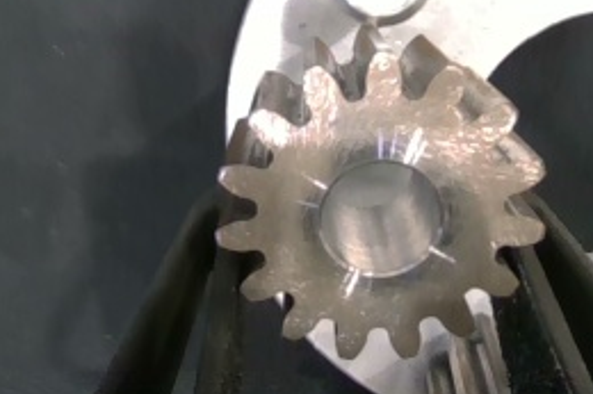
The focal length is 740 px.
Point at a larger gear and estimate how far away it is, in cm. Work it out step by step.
Pixel: (340, 128)
Edge pixels: (257, 143), (499, 250)
Size in the image = √((499 - 257)² + (250 - 143)²) = 265 px
True size ≈ 3.4 cm
Depth = focal length · true size / size in the image = 740 · 3.4 / 265 = 9.5 cm
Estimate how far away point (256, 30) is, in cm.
13.4
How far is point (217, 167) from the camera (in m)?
0.151
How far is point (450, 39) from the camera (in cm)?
12.9
